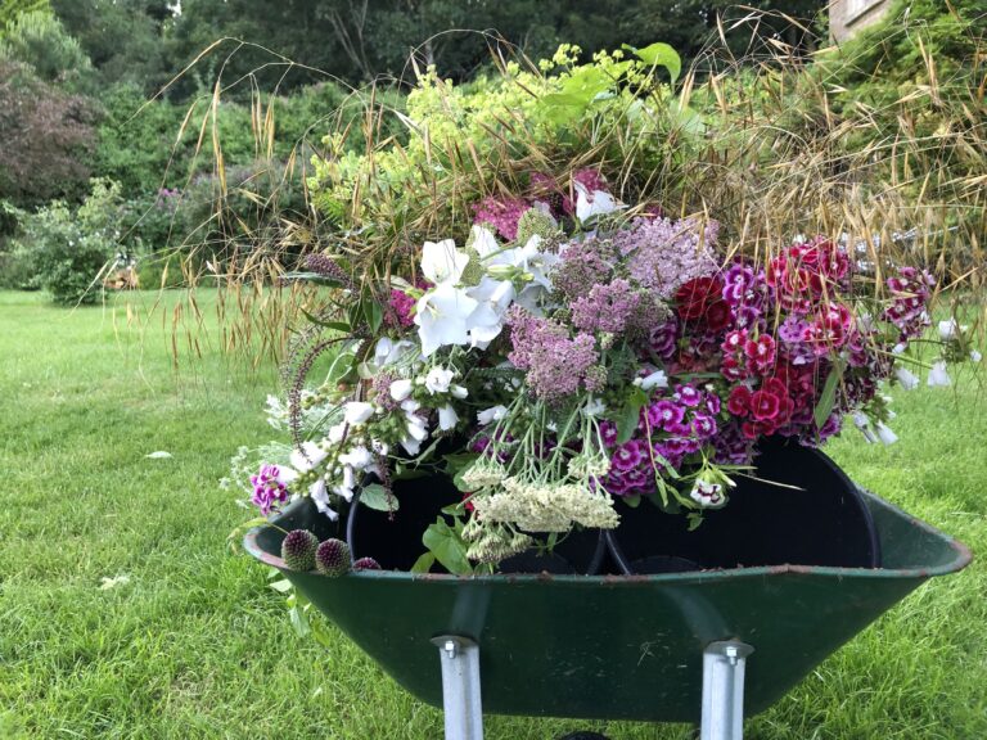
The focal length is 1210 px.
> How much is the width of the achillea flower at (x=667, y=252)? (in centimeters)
~8.4 cm
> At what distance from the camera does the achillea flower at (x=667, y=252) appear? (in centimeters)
~112.0 cm
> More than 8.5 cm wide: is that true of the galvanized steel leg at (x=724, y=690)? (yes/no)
No
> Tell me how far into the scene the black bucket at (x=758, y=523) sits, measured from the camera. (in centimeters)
~136.9 cm
